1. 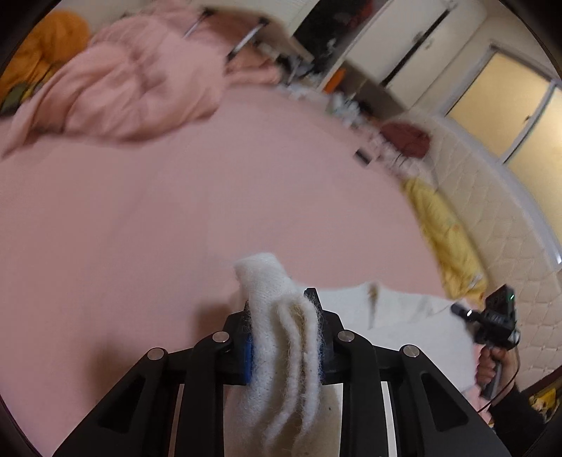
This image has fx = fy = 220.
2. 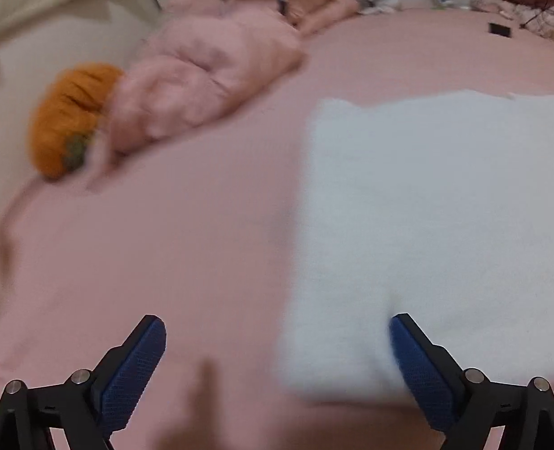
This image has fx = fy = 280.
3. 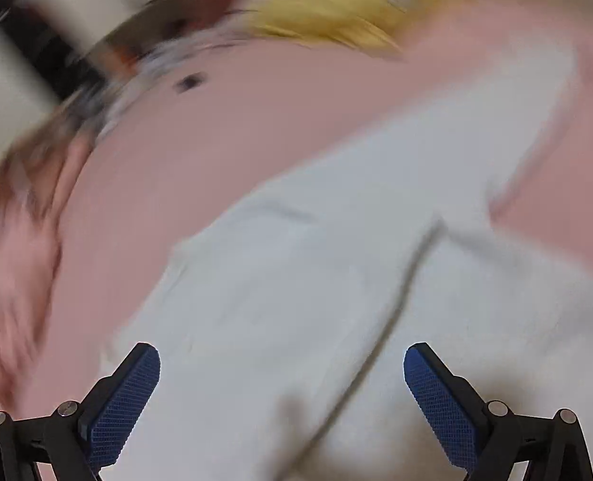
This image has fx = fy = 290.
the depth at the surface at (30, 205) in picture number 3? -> 63 cm
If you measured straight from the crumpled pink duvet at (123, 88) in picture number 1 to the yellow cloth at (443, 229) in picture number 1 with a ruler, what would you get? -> 93 cm
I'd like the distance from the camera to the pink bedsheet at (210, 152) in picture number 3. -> 49 cm
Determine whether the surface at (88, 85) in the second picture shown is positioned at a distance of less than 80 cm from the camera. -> yes
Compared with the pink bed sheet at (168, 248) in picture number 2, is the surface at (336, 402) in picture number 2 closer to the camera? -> yes
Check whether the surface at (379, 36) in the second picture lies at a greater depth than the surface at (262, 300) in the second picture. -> yes
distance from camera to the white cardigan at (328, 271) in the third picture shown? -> 26 cm
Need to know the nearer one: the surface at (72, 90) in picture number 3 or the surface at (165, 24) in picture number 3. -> the surface at (72, 90) in picture number 3
